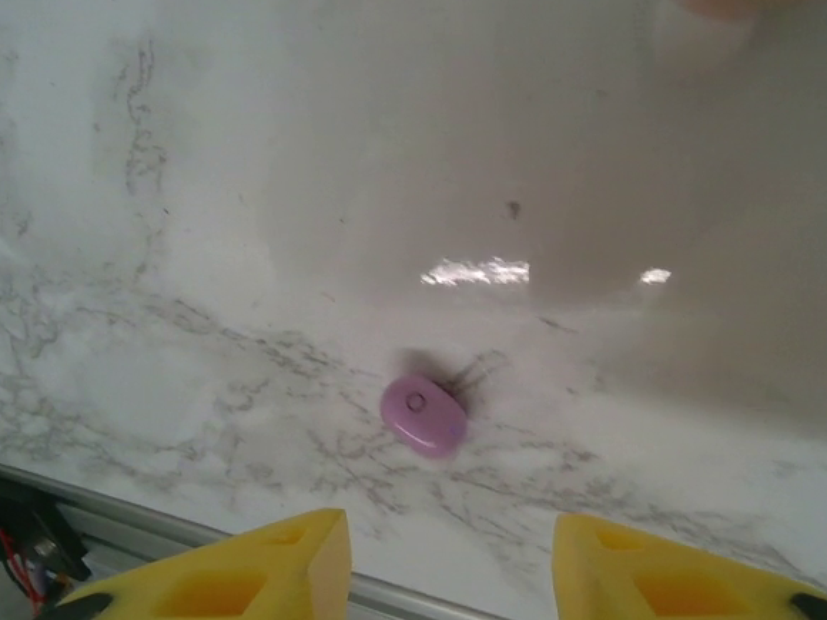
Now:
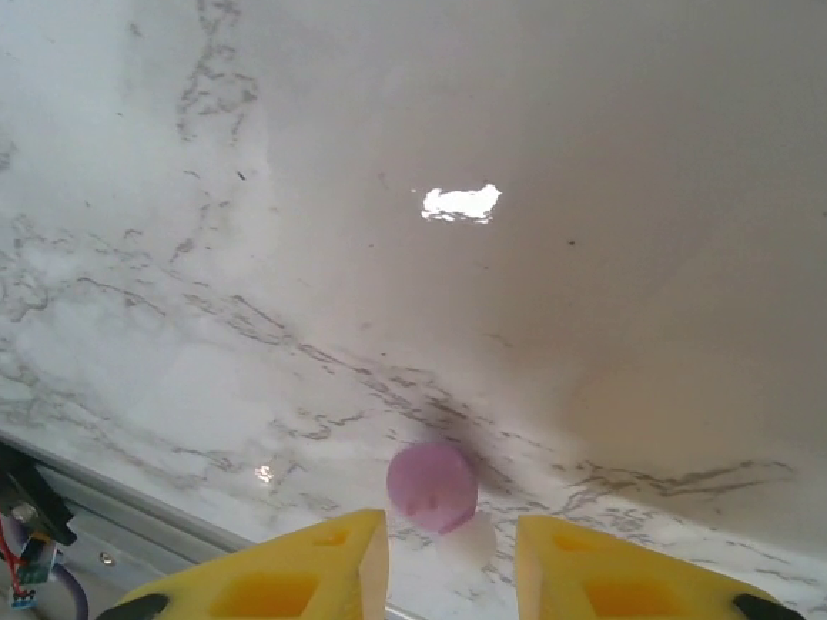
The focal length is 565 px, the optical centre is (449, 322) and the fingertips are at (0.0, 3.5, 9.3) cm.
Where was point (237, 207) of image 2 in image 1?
[167, 233]
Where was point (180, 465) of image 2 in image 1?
[161, 464]
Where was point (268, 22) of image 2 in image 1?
[165, 114]
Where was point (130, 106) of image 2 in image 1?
[98, 175]
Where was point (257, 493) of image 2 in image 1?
[217, 476]
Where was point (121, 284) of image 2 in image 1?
[105, 307]
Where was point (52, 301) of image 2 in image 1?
[59, 333]
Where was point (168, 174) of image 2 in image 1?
[125, 218]
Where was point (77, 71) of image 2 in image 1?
[66, 158]
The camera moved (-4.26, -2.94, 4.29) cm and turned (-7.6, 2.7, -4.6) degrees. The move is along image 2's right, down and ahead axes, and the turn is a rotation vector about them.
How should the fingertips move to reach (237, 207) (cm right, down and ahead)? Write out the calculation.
Same point in image 1: (167, 233)
Lens distortion: small
Corrected for the turn = (167, 233) rotated by (7.6, -2.7, 4.6) degrees = (134, 126)
Disparity in x = 134 - 237 = -103 px
Pixels from centre = 134 - 449 = -315 px
Depth = (focal length × move right - pixels from centre × move ahead) / disparity = (565 × (-4.26) - (-315) × 4.29) / (-103) = (-2406.9 - (-1351.35)) / (-103) = -1055.55 / (-103) = 10.2 cm
Right of the camera = (x - centre x) × depth / focal length = (237 - 449) × 10.2 / 565 = -3.8 cm
Down from the camera = (y - centre y) × depth / focal length = (207 - 322) × 10.2 / 565 = -2.1 cm
From the fingertips = (right, down, depth) - fingertips = (-3.8, -2.1, 10.2) - (0.0, 3.5, 9.3) = (-3.8, -5.6, 0.9) cm
Between the fingers? no
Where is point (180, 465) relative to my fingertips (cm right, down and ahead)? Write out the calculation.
Same point in image 1: (161, 464)
Lens distortion: small
Corrected for the turn = (161, 464) rotated by (7.6, -2.7, 4.6) degrees = (126, 365)
Disparity in y = 365 - 465 = -100 px
Pixels from centre = 365 - 322 = 43 px
Depth = (focal length × move down - pixels from centre × move ahead) / disparity = (565 × (-2.94) - 43 × 4.29) / (-100) = (-1661.1 - 184.47) / (-100) = -1845.57 / (-100) = 18.5 cm
Right of the camera = (x - centre x) × depth / focal length = (180 - 449) × 18.5 / 565 = -8.8 cm
Down from the camera = (y - centre y) × depth / focal length = (465 - 322) × 18.5 / 565 = 4.7 cm
From the fingertips = (right, down, depth) - fingertips = (-8.8, 4.7, 18.5) - (0.0, 3.5, 9.3) = (-8.8, 1.2, 9.2) cm
Between the fingers? no
